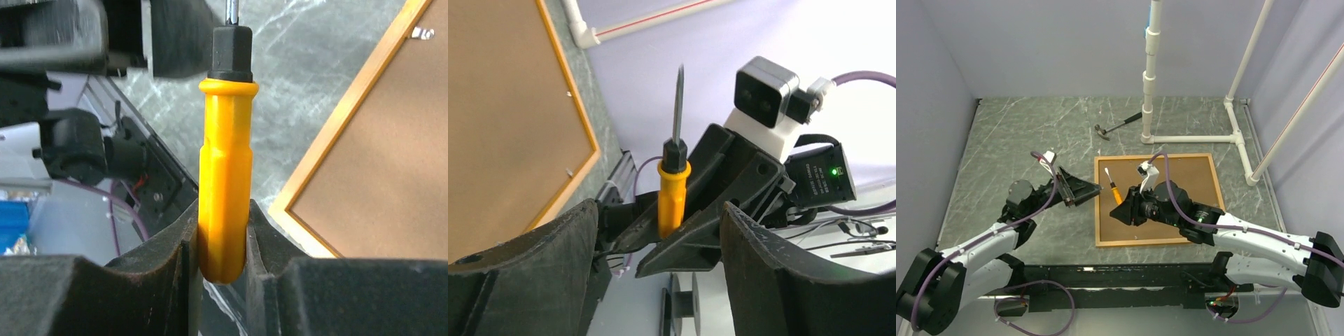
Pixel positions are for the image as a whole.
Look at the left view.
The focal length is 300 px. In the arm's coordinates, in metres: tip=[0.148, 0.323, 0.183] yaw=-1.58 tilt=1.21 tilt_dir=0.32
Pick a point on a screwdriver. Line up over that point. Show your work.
Screwdriver: pixel (225, 168)
Where the gripper would land: (348, 218)
Error right in the image ≈ 0.037 m (measured in the arm's xy plane; from this camera angle, the point appears left of the landing spot)
Error up in the image ≈ 0.006 m
Image right, in the arm's axes = (cos(yaw), sin(yaw)) = (cos(-1.58), sin(-1.58)) = (-0.009, -1.000)
Image up, in the arm's axes = (-sin(yaw), cos(yaw)) = (1.000, -0.009)
Move = error right * image right + error up * image up = 0.037 * (-0.009, -1.000) + 0.006 * (1.000, -0.009) = (0.006, -0.037) m
New position = tip + move = (0.148, 0.323) + (0.006, -0.037) = (0.154, 0.286) m
Length of the move = sqrt(0.006^2 + (-0.037)^2) = 0.037 m
Lined up already (within 0.02 m)? 0.037 >= 0.02, so no
